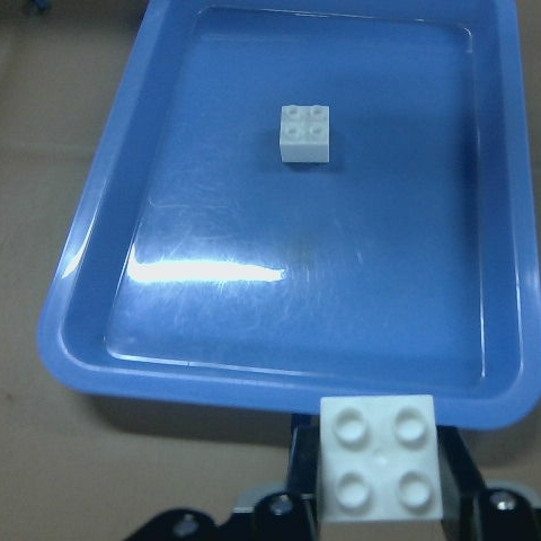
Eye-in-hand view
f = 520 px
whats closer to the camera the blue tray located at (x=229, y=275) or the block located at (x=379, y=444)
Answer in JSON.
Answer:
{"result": "block"}
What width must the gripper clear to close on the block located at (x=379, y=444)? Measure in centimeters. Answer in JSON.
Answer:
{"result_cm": 3.1}
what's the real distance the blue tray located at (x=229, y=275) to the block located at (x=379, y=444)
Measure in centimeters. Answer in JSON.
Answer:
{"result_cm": 19.7}
